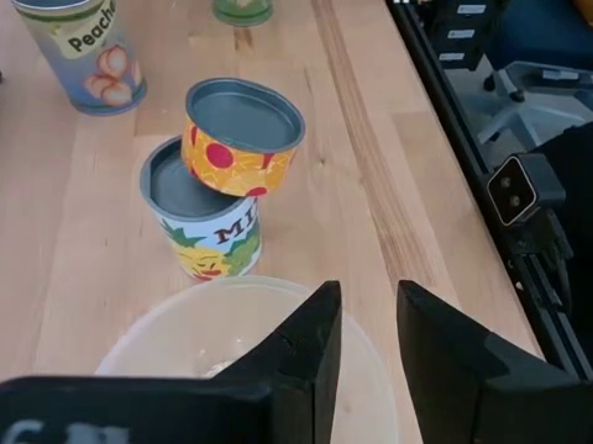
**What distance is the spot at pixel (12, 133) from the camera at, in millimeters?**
Approx. 353 mm.

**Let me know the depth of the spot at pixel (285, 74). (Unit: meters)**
Approx. 0.408 m.

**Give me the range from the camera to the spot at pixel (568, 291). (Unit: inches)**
Approx. 10.7 in.

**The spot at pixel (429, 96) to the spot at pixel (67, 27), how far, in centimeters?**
Approx. 32.2 cm.

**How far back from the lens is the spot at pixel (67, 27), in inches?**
Approx. 11.8 in.

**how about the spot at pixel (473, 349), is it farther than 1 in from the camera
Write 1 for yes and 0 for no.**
1

